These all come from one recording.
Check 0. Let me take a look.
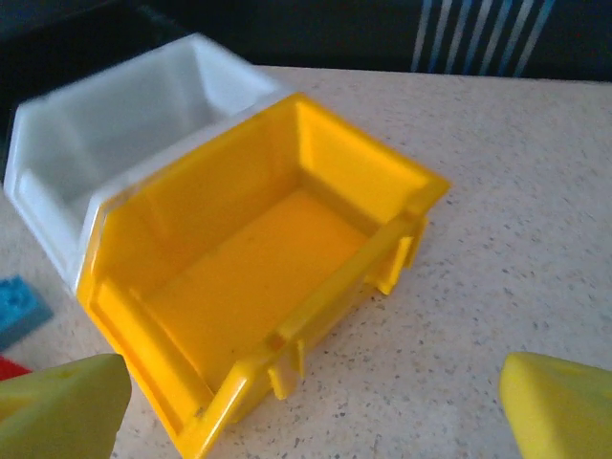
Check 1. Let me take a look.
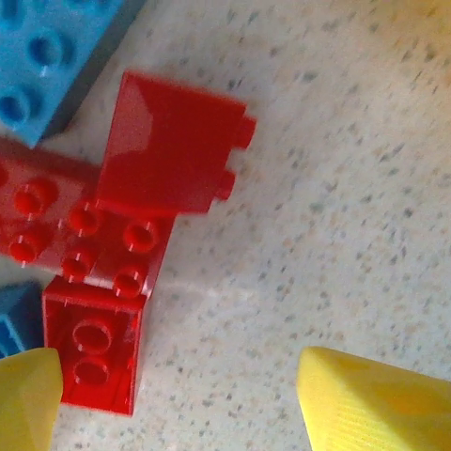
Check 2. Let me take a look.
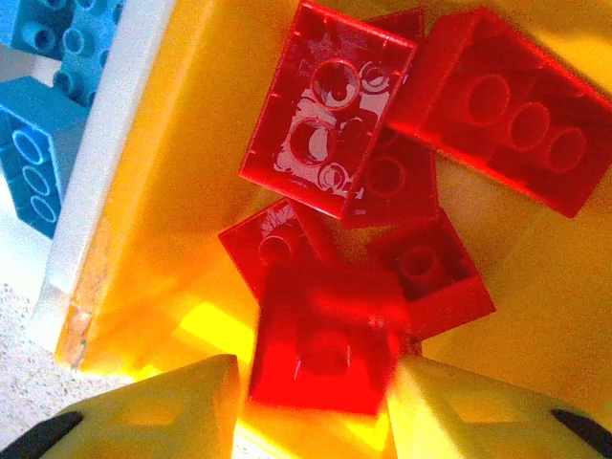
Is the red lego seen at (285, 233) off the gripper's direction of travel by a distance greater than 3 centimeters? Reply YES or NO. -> NO.
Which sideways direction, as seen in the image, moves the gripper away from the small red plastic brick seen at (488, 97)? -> left
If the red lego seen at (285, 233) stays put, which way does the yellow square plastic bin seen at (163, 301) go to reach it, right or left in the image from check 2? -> right
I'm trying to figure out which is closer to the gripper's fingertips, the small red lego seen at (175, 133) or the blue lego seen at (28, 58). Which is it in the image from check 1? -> small red lego
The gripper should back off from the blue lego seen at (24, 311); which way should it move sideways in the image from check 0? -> right
